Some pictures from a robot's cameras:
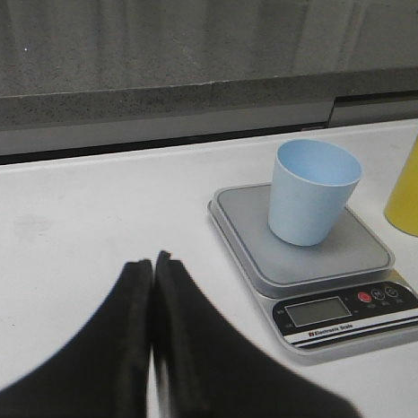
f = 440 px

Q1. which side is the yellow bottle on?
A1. right

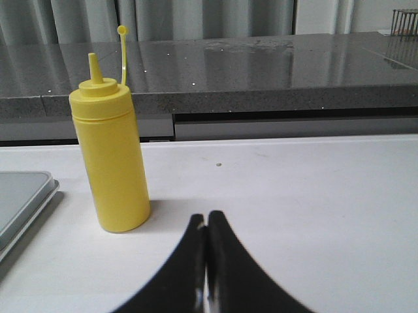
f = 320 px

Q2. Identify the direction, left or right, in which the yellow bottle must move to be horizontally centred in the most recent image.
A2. right

